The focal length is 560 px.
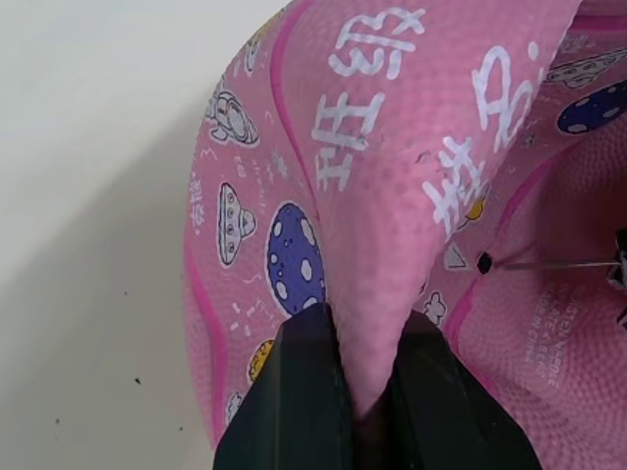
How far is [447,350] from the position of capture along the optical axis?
72mm

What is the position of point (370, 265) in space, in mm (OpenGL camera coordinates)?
(7, -3, -66)

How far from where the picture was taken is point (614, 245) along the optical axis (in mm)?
154

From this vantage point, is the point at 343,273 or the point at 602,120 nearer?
the point at 343,273

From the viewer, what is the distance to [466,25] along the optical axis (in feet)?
0.246

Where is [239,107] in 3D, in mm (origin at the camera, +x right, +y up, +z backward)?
(-16, 27, -119)

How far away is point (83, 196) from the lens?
25.4 cm

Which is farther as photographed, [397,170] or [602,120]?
[602,120]

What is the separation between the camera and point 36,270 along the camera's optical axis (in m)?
0.241

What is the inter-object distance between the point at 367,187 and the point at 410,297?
0.56 inches

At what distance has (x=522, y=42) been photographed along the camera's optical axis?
7.6cm

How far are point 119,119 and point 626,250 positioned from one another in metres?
0.227

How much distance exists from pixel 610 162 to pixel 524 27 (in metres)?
0.097

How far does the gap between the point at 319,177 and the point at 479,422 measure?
0.037 metres

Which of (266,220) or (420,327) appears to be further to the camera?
(266,220)

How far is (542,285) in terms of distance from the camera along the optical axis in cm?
16.2

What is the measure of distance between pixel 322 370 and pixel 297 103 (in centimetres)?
4.0

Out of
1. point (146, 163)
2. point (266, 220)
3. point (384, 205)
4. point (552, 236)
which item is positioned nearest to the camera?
point (384, 205)

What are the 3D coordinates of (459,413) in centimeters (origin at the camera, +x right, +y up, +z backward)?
(1.6, -2.0, -6.3)

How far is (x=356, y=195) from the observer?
70 mm

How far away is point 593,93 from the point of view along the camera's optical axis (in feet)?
0.467

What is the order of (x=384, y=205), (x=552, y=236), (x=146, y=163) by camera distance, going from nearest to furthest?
(x=384, y=205) → (x=552, y=236) → (x=146, y=163)

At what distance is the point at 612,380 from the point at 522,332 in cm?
2.5
